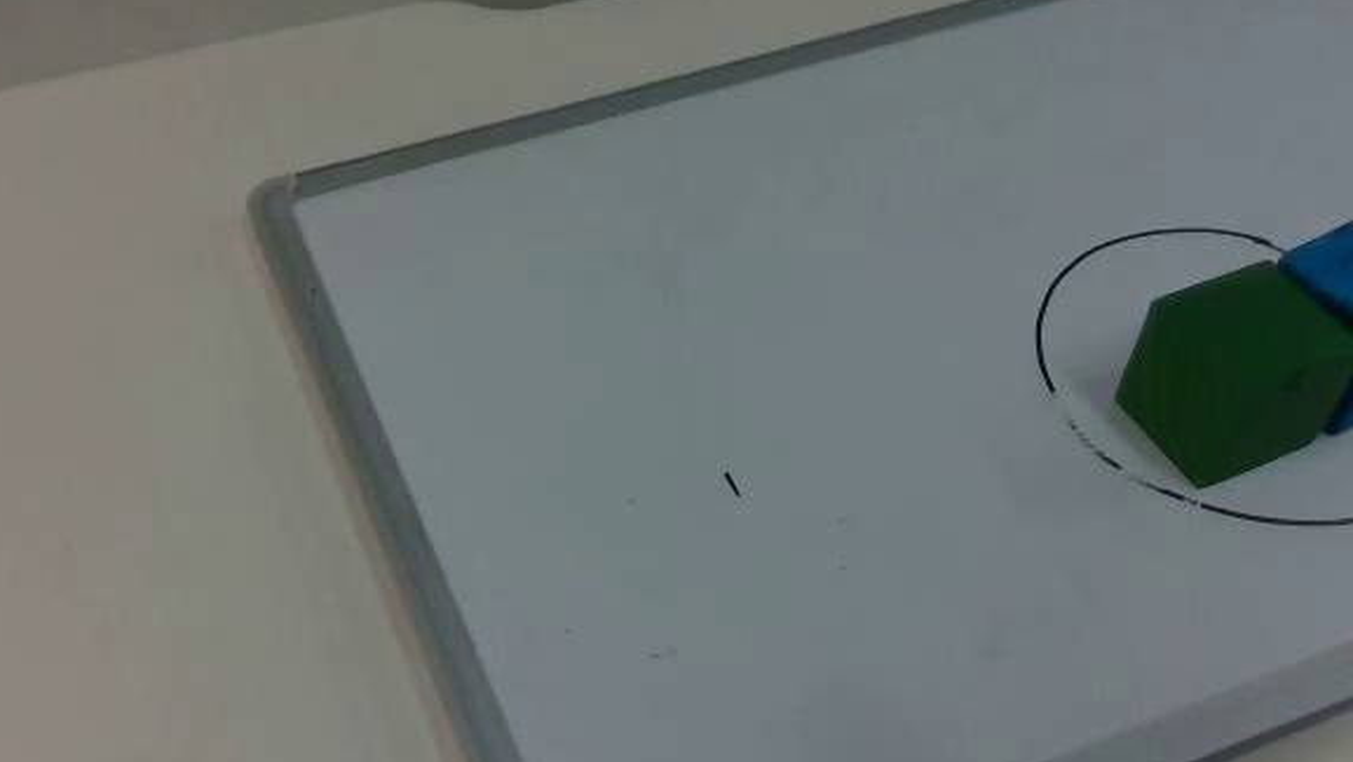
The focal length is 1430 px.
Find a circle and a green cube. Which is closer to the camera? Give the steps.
Circle: at (1072, 420), depth ≈ 52.2 cm
Green cube: at (1232, 373), depth ≈ 47.2 cm
Depths: 47.2 < 52.2
Closer: green cube
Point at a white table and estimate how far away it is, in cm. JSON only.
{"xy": [87, 538], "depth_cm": 49.7}
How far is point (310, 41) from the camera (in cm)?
69.6
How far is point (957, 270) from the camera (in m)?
0.57
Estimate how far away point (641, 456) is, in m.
0.52
